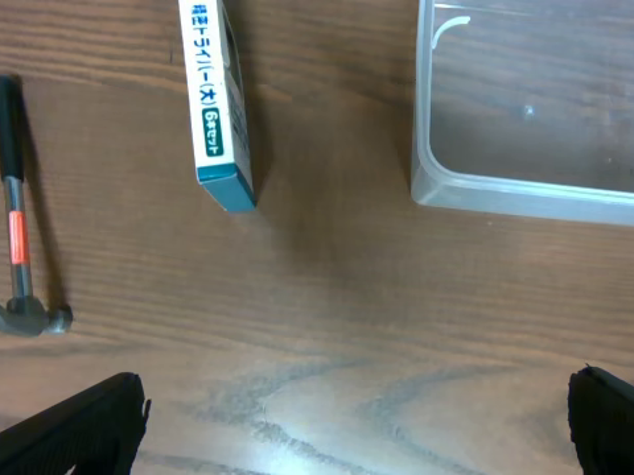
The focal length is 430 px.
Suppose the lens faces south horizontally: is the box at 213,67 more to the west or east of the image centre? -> East
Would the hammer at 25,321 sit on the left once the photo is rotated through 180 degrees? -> No
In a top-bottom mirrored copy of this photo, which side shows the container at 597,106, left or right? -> Right
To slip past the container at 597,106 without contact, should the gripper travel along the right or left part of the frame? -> Left
